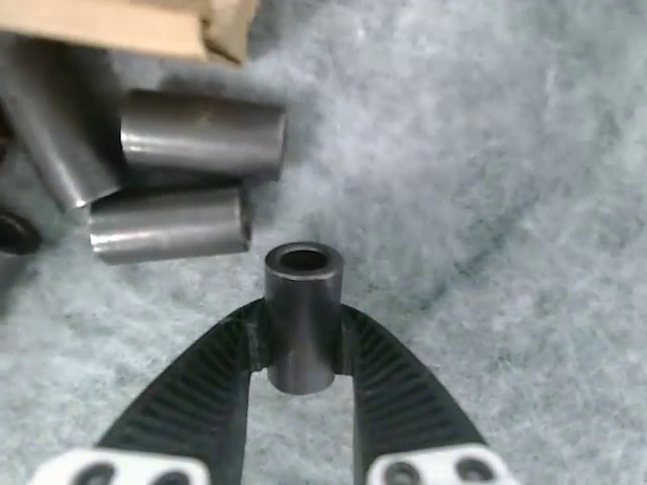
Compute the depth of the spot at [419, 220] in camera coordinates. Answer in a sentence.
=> Its depth is about 123 mm.
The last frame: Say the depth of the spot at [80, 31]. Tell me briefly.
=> Roughly 68 mm.
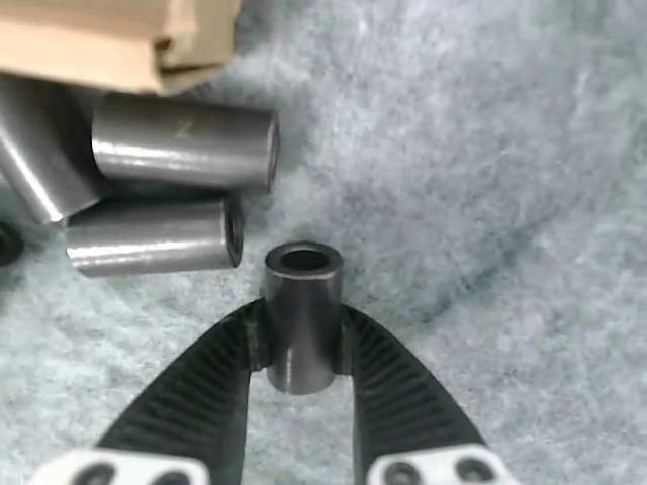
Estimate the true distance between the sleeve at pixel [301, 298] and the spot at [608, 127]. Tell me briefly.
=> Looks like 79 mm.
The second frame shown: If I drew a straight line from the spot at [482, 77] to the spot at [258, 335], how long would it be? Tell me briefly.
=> Looks like 77 mm.
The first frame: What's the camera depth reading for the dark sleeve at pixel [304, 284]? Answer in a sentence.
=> I'd estimate 99 mm.
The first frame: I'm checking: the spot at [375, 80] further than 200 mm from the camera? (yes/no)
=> no
